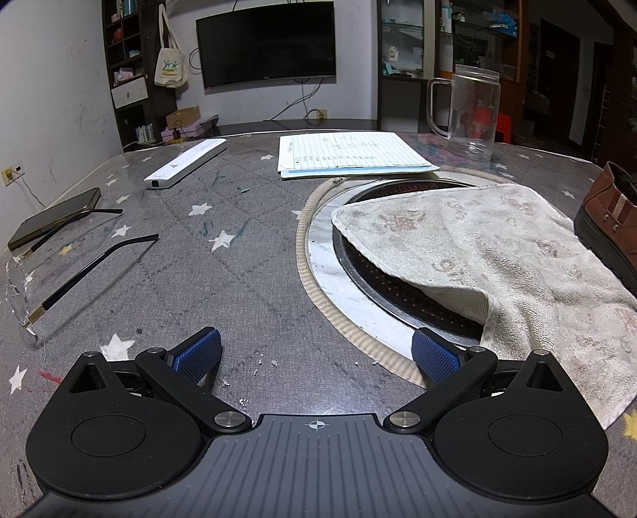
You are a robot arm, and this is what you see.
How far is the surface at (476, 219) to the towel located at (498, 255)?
Approximately 6.6 cm
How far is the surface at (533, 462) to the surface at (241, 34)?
Approximately 249.4 cm
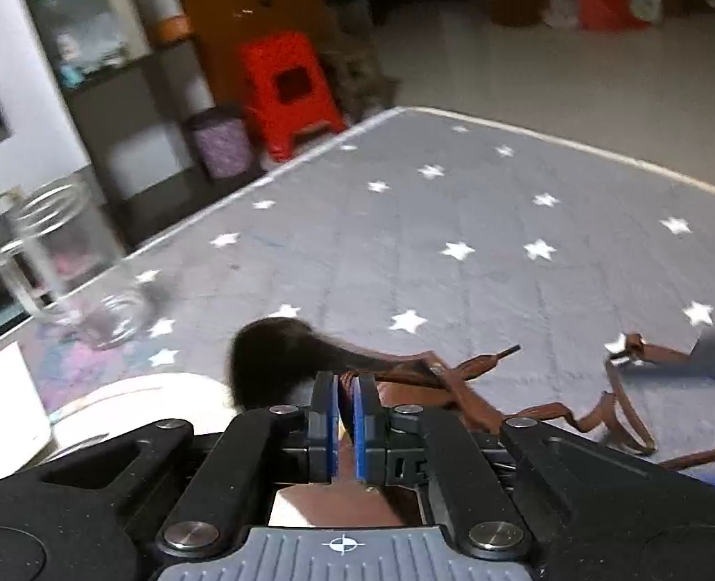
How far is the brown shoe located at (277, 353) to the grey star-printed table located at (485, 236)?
Approximately 22.8 cm
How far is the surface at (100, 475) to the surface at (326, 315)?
Approximately 31.7 cm
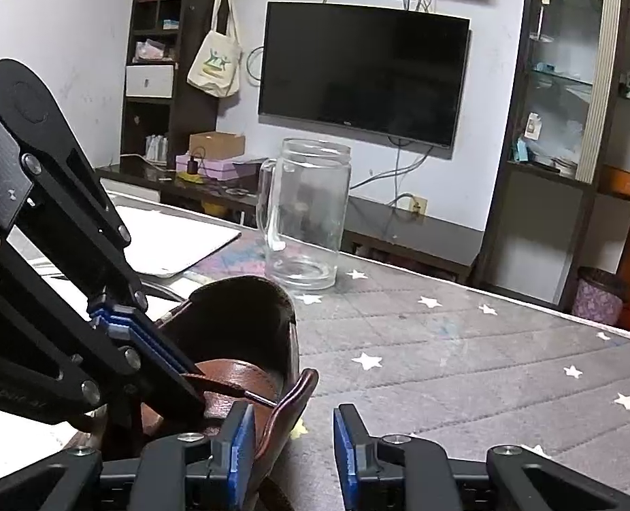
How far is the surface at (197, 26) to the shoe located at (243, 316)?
Approximately 261.4 cm
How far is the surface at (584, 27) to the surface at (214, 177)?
Approximately 187.8 cm
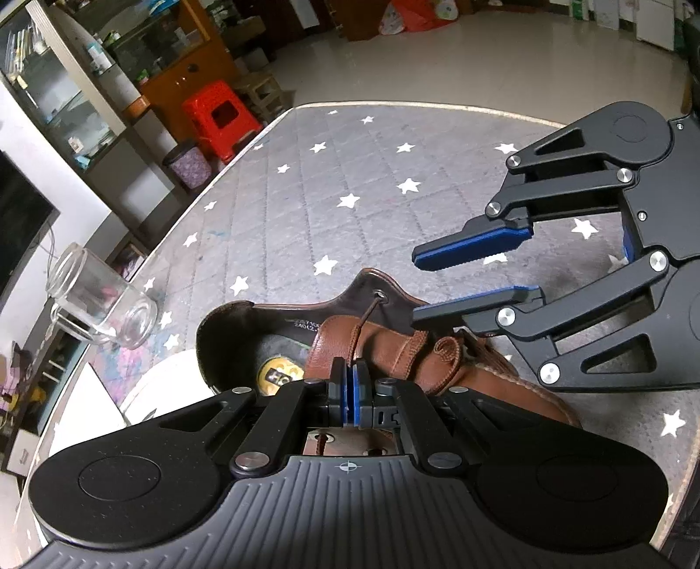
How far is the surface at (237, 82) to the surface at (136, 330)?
Approximately 237.8 cm
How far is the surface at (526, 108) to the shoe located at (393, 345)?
Approximately 190.1 cm
